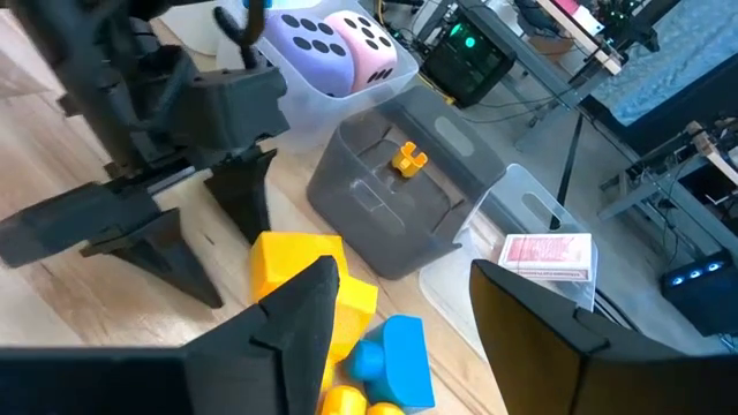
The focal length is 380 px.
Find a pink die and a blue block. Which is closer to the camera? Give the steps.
Pink die: pixel (373, 50), depth ≈ 39.4 cm
Blue block: pixel (385, 363), depth ≈ 25.7 cm
Comparison: 25.7 < 39.4
Answer: blue block
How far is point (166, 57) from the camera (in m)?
0.200
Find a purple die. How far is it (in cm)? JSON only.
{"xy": [303, 38], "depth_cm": 32.7}
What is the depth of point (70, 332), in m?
0.200
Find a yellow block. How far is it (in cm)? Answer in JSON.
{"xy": [285, 251], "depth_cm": 22.8}
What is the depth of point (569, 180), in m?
3.252
